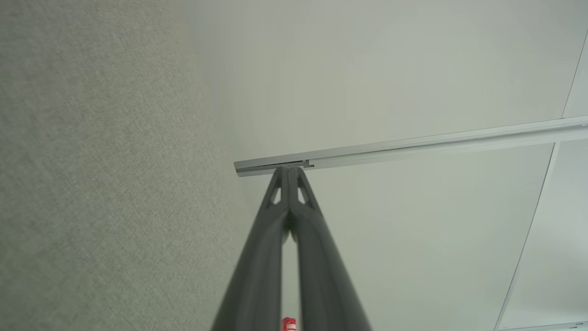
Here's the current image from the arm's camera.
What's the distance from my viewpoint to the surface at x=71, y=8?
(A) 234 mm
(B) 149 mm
(B)
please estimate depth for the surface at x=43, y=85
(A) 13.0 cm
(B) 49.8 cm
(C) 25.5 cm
(A)
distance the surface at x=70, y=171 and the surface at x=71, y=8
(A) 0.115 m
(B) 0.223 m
(A)
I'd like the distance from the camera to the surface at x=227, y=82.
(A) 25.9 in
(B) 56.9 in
(A)
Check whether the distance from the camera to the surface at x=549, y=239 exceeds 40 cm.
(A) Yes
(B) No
(A)
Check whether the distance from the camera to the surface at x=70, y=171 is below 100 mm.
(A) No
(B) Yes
(A)
